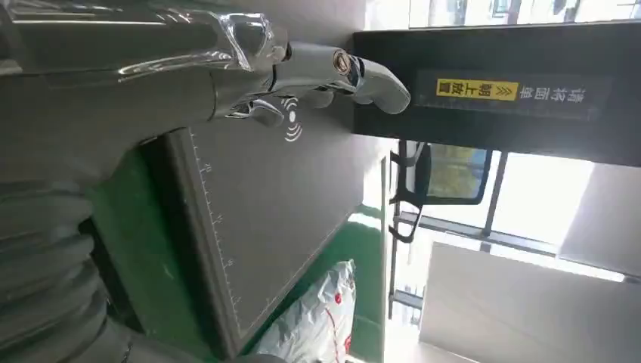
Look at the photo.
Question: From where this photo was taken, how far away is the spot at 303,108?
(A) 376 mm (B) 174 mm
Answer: A

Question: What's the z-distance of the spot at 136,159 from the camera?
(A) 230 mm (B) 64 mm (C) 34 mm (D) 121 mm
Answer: A

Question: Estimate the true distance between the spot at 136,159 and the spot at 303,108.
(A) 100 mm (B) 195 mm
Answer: B

